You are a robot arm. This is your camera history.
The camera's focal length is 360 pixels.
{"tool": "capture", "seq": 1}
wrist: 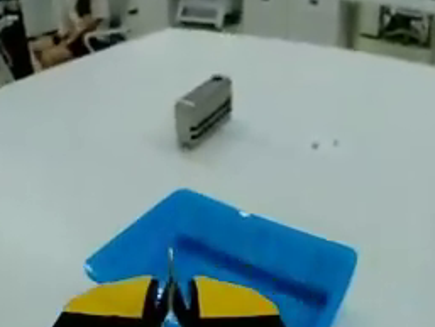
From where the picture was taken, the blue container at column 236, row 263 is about 30.9 cm away.
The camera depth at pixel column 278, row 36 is 263.4 cm.
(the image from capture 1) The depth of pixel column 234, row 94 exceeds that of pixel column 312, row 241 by 38.1 cm.
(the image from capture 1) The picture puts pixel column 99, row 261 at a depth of 24.6 cm.
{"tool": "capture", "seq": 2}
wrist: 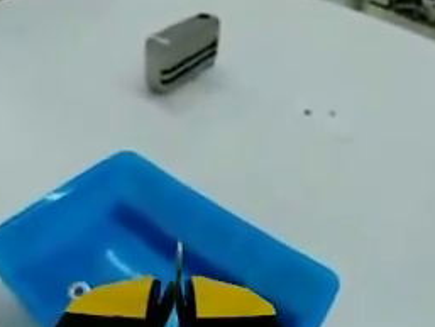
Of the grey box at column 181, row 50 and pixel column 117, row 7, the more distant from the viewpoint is pixel column 117, row 7.
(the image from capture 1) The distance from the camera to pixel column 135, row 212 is 37.1 cm.
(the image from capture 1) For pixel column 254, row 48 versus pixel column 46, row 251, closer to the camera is pixel column 46, row 251.
